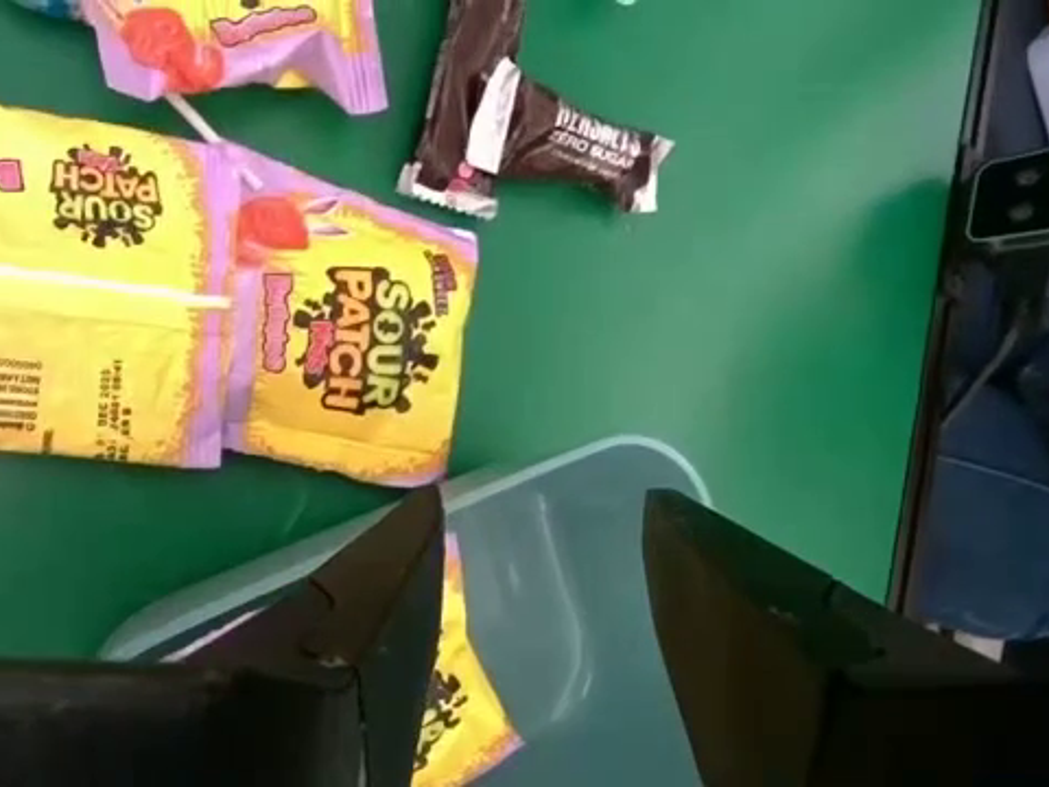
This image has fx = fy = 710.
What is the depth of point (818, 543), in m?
0.29
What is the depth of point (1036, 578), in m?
0.59
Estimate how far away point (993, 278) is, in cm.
33.3
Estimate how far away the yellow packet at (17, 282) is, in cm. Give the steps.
Real size ≈ 7.5 cm
Edges: (7, 449), (29, 113)
Size in the image = √((29 - 7)² + (449 - 113)²) = 337 px
Depth = focal length × real size / size in the image = 710 × 7.5 / 337 = 15.8 cm
